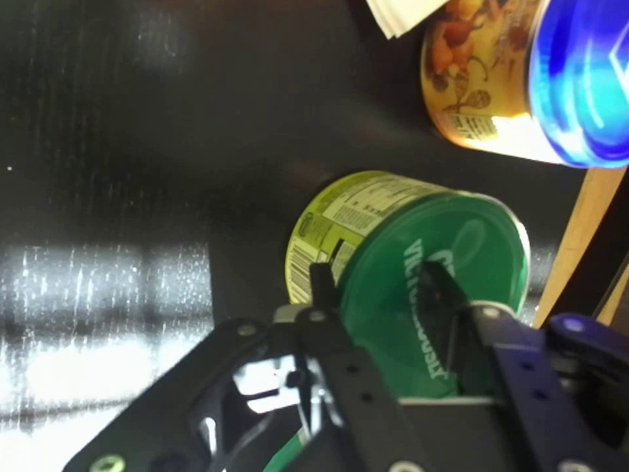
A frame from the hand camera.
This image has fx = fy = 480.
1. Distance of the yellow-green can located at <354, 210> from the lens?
About 18.5 centimetres
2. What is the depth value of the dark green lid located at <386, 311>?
About 16.5 centimetres
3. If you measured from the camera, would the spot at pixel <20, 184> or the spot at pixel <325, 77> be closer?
The spot at pixel <20, 184>
